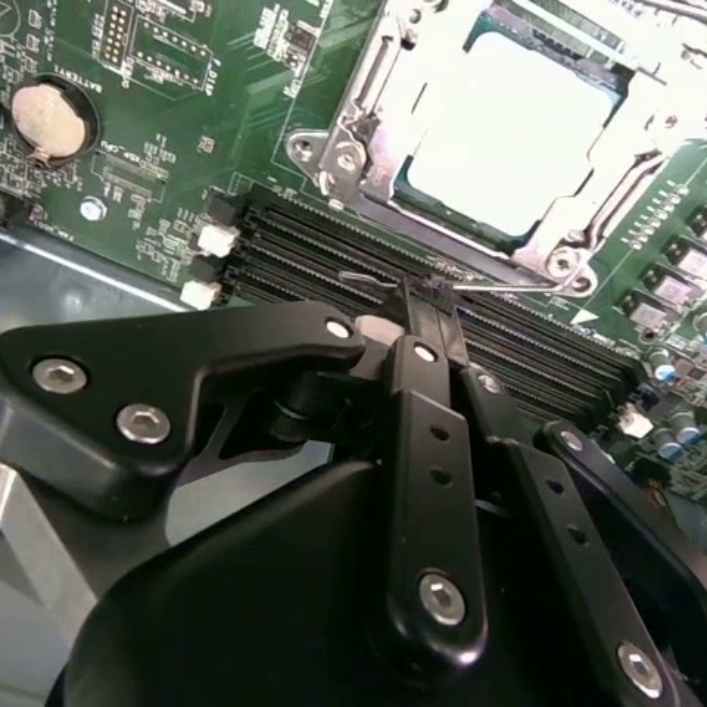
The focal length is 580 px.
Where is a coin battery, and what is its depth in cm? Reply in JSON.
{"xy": [55, 121], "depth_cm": 15.8}
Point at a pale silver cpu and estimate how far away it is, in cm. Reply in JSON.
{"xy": [514, 124], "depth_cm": 14.8}
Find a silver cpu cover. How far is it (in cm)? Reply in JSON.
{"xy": [361, 89], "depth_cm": 14.8}
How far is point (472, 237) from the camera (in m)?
0.17
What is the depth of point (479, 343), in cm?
19.7
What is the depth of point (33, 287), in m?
0.17
